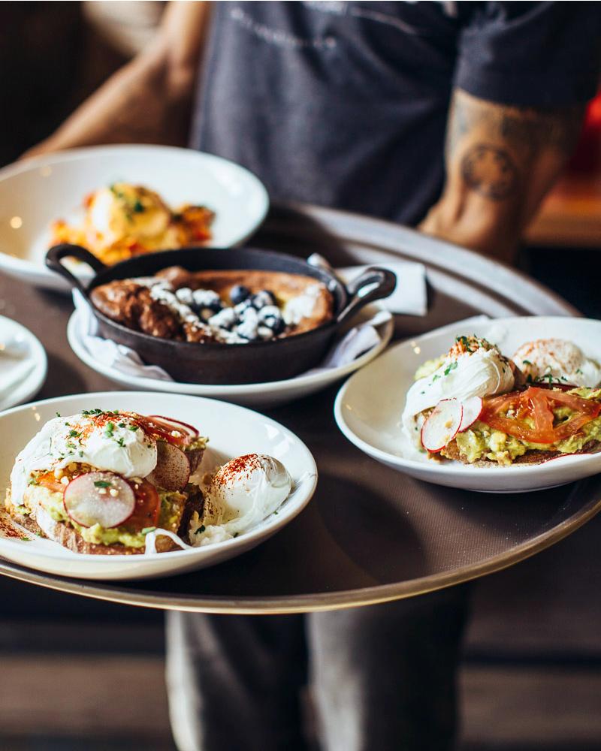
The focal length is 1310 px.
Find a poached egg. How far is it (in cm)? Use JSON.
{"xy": [86, 447], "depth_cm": 84.3}
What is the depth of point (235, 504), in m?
0.854
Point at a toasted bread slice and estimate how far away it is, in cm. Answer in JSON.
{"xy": [92, 548], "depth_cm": 82.1}
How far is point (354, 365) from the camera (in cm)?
100.6
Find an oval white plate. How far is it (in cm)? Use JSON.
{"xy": [240, 390], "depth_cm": 96.6}
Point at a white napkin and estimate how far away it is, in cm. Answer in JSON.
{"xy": [138, 368], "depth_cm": 98.7}
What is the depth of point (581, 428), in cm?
90.6
